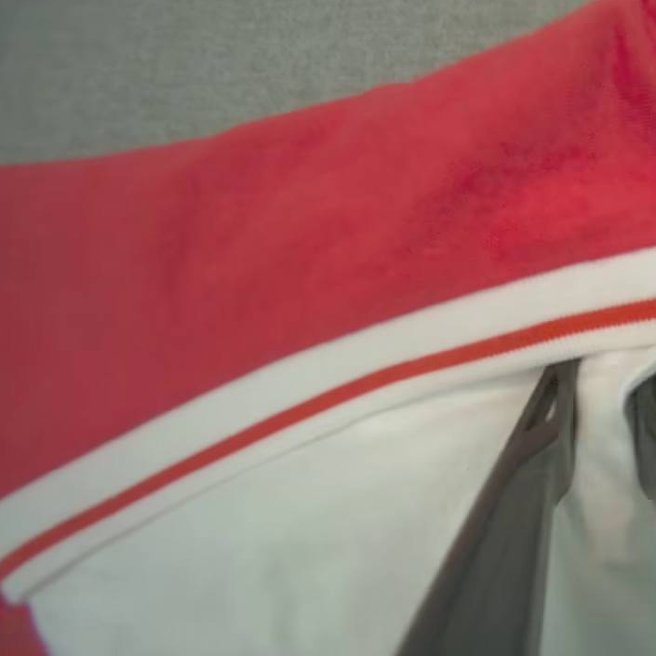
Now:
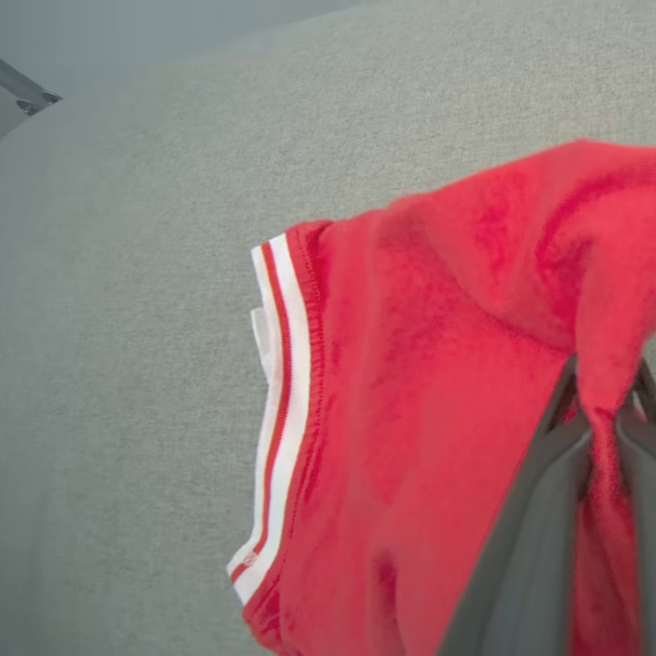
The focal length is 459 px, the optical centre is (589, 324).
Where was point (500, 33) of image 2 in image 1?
out of view
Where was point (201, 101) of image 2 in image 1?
out of view
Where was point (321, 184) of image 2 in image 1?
out of view
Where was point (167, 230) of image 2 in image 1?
out of view
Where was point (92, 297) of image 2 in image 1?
out of view
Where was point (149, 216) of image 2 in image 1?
out of view
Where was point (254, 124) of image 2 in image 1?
out of view
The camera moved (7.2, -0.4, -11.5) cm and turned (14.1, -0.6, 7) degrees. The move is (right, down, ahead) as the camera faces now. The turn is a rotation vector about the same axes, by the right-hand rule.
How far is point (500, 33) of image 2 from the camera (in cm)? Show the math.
In image 1: out of view, so can't triangulate
Depth ≈ 29.6 cm
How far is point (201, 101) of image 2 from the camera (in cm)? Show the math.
In image 1: out of view, so can't triangulate
Depth ≈ 34.5 cm
